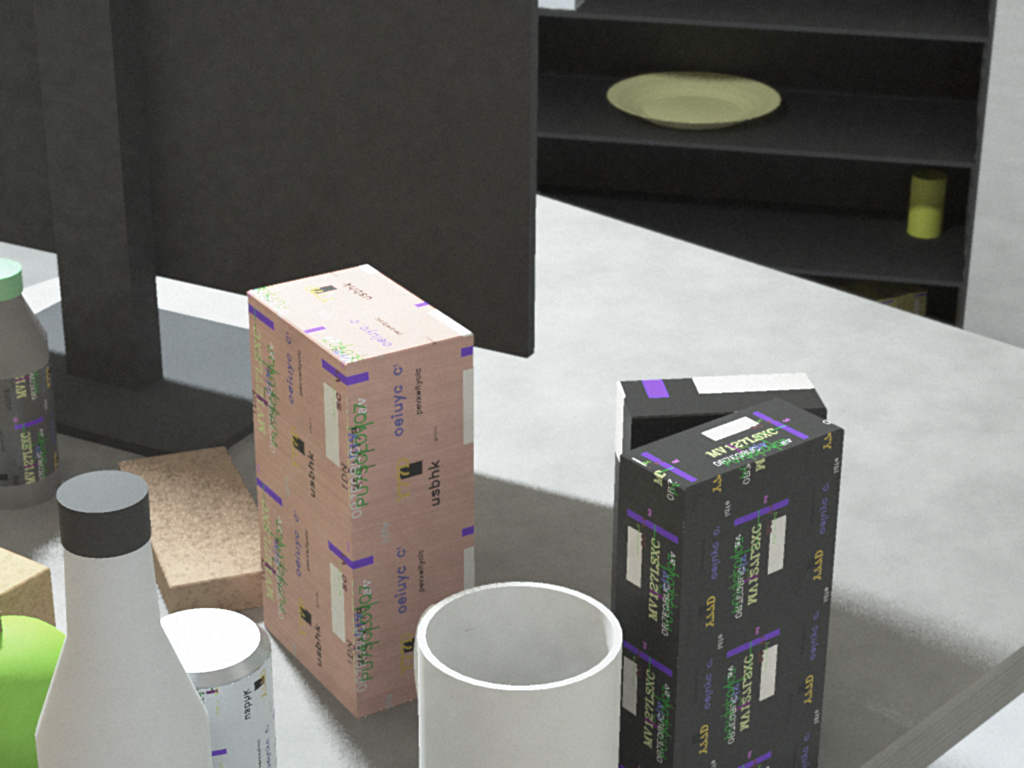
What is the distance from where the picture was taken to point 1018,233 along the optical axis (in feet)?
10.858

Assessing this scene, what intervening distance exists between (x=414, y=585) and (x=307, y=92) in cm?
33.4

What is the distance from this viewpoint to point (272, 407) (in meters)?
0.988

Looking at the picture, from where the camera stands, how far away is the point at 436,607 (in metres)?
0.865

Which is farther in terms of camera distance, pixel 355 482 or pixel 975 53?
pixel 975 53

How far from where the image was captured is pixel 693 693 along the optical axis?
87.0 cm

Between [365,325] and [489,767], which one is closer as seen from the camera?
[489,767]

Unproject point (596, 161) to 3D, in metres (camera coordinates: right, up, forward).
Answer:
(0.120, 0.315, 2.982)

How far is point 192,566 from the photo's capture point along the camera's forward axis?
107.3 centimetres

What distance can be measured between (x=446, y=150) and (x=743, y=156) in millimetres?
1831

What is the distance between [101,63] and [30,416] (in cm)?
21.0

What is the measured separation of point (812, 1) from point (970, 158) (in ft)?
0.945

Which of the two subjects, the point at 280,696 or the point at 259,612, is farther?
the point at 259,612

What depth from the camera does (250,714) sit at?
0.790m

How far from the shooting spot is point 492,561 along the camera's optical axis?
1.121 m

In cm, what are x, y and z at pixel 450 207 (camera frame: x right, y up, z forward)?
(-3.4, 9.7, 116.0)

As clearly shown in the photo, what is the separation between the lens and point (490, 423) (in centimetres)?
127.3
